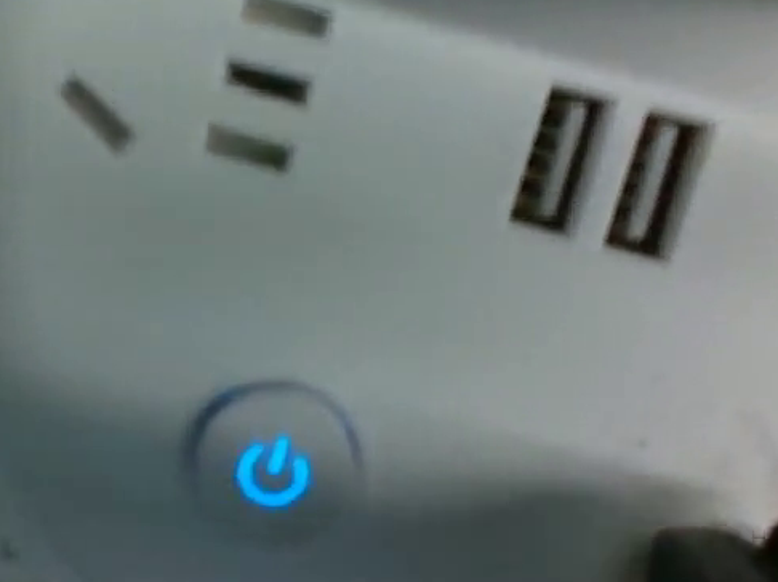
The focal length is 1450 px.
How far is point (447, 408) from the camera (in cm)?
13.5
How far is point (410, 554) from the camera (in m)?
0.137
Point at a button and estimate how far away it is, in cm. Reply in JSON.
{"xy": [271, 442], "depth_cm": 13.5}
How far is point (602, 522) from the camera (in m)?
0.136
